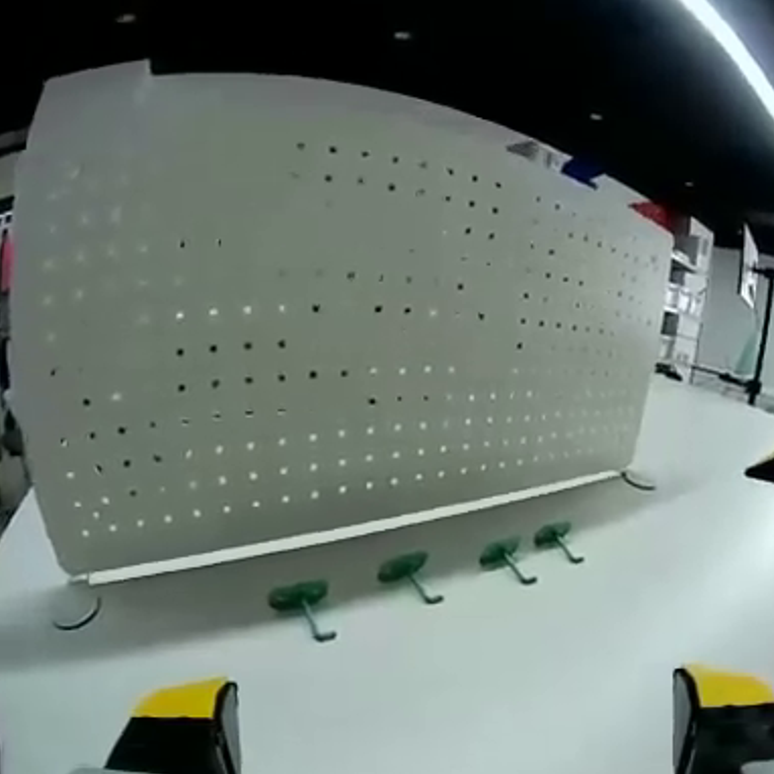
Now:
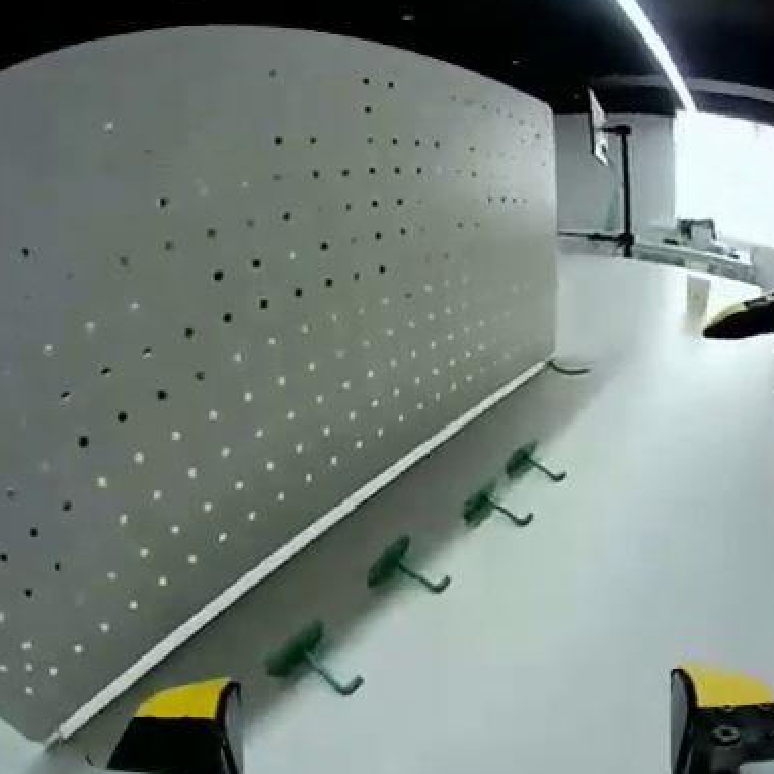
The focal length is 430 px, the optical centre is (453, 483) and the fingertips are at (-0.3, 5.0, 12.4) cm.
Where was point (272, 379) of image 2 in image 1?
[364, 398]
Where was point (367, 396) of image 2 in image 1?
[438, 440]
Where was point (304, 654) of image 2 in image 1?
[302, 602]
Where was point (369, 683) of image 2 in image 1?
[341, 640]
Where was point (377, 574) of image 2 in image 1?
[388, 573]
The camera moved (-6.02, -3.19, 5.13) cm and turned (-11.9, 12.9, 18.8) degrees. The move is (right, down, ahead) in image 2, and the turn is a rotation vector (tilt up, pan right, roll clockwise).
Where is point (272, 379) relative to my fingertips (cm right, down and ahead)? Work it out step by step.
In image 1: (364, 398)
Lens distortion: too large to triangulate
Depth ≈ 25.0 cm
Right of the camera ≈ -11.5 cm
Down from the camera ≈ -6.6 cm
Offset = (right, down, depth) - fingertips = (-11.5, -6.6, 25.0) - (-0.3, 5.0, 12.4) = (-11.2, -11.6, 12.6) cm
Between the fingers? no
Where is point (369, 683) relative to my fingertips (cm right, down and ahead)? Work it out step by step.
In image 1: (341, 640)
Lens distortion: large, but it mostly cancels out here
Without the rotation = (341, 640) rotated by (11.9, -12.9, -18.8) degrees = (287, 597)
Shift in y = 597 - 683 = -86 px
Pixels from centre = 597 - 483 = 114 px
Depth = (focal length * move down - pixels from centre * move ahead) / shift = (430 * (-3.19) - 114 * 5.13) / (-86) = (-1371.7 - 584.82) / (-86) = -1956.52 / (-86) = 22.8 cm
Right of the camera ≈ -4.9 cm
Down from the camera ≈ 11.7 cm
Offset = (right, down, depth) - fingertips = (-4.9, 11.7, 22.8) - (-0.3, 5.0, 12.4) = (-4.6, 6.7, 10.4) cm
Between the fingers? no
